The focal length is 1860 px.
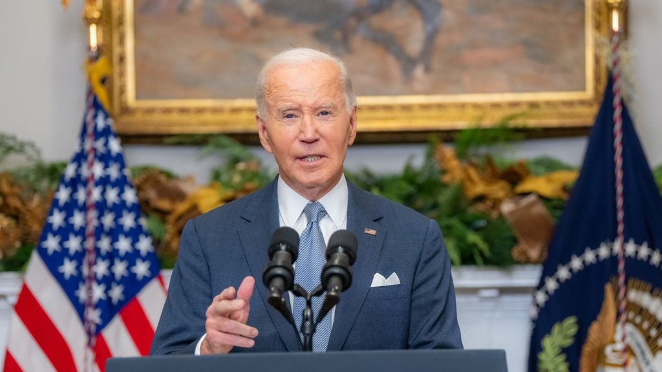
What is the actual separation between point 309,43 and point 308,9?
0.22 metres

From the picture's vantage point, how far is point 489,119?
1102 cm

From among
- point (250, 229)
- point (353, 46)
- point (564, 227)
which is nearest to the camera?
point (250, 229)

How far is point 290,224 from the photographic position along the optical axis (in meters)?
5.54

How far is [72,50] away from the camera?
11.5 m

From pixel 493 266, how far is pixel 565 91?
1.73 meters

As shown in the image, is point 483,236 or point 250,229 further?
point 483,236

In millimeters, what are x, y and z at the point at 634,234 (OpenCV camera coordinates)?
(1533, 247, 9414)

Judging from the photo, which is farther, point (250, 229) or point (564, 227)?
point (564, 227)

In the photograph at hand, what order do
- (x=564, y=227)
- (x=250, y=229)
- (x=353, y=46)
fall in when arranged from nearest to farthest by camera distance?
(x=250, y=229) < (x=564, y=227) < (x=353, y=46)

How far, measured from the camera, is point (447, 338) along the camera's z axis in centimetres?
519

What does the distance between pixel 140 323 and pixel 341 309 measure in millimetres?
4672

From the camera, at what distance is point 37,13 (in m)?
11.5

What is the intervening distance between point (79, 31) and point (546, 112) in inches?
114

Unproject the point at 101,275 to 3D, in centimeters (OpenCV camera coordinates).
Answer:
(-121, 47, 981)

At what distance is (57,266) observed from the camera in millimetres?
9727

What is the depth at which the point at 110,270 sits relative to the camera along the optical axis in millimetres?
9867

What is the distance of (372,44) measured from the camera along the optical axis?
11266 millimetres

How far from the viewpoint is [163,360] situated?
3.80 meters

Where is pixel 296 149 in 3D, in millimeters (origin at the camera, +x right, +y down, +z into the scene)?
(-99, -104, 5328)

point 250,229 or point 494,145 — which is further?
point 494,145

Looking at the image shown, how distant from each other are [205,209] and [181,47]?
163 cm

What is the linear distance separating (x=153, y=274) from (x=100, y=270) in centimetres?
28
